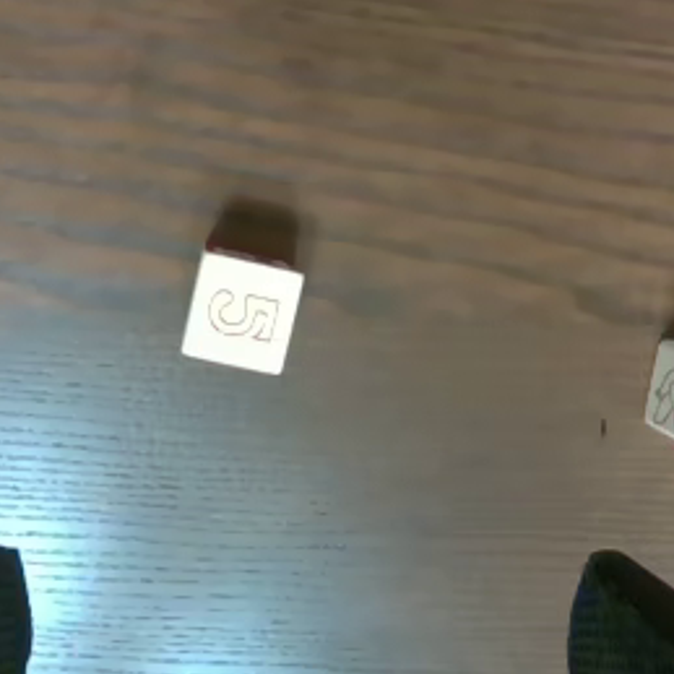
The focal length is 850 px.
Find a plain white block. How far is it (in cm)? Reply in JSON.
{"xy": [248, 292], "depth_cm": 24.1}
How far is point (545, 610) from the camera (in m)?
0.297
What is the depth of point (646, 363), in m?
0.288
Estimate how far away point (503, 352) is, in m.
0.283
